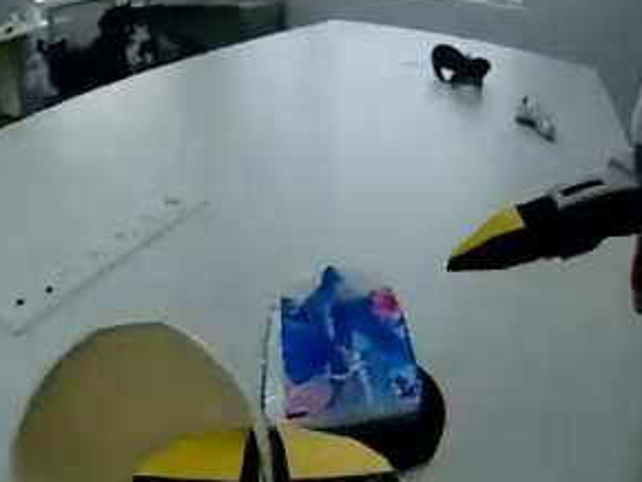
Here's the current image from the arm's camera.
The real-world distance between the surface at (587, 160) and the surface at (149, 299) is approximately seventy-five centimetres.
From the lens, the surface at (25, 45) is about two hundred sixty-three centimetres away.
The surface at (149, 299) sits forty-one centimetres from the camera.
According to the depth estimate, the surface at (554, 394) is thirty-three centimetres from the camera.
